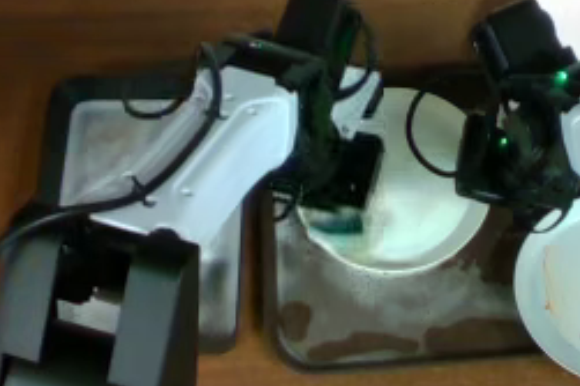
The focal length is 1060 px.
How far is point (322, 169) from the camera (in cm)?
81.6
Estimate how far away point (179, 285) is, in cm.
50.2
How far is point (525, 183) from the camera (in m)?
0.838
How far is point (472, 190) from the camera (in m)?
0.864
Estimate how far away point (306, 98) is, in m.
0.690
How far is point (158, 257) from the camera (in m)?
0.507
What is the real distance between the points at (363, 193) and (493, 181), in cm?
10.7
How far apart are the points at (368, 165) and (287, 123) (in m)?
0.195
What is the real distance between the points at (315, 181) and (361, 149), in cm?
5.4
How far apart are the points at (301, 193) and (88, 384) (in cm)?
35.4
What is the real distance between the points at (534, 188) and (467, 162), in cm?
6.0
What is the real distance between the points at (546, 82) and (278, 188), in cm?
26.0
